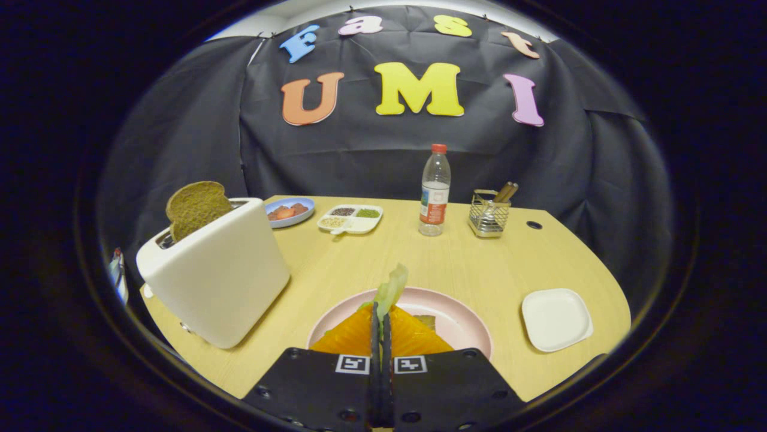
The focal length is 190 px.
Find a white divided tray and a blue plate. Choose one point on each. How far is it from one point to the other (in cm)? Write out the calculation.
White divided tray: at (358, 225), depth ~ 47.7 cm
Blue plate: at (278, 224), depth ~ 46.3 cm
Difference across the image ~ 22.4 cm
Depth difference = 47.7 - 46.3 = 1.4 cm
Straight-line distance = sqrt(difference across the image**2 + depth difference**2) = sqrt(22.4**2 + 1.4**2) = 22.4 cm
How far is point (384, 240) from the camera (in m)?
0.440
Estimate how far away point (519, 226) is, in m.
0.482
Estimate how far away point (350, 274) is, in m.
0.327
